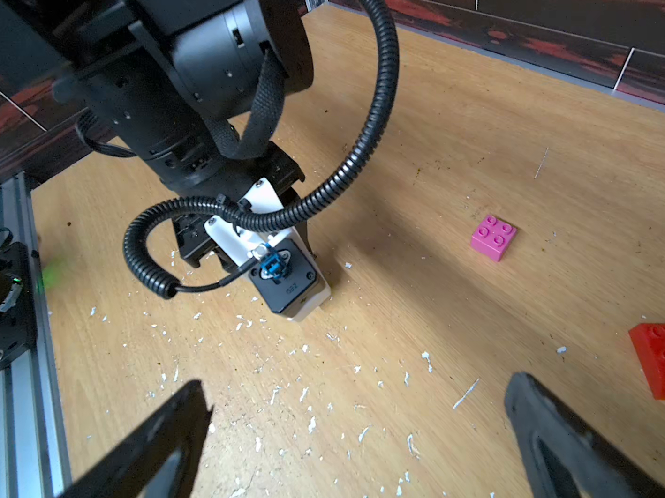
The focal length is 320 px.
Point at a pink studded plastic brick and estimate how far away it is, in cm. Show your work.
Location: (491, 239)
Endpoints: (483, 253), (502, 221)
Size in pixels = sqrt((502 - 483)^2 + (253 - 221)^2) = 37 px
True size ≈ 3.6 cm
Distance from the camera = focal length * true size / size in pixels = 320 * 3.6 / 37 = 31.1 cm
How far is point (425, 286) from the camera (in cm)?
31.8
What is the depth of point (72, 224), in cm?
49.8
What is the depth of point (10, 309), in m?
0.407
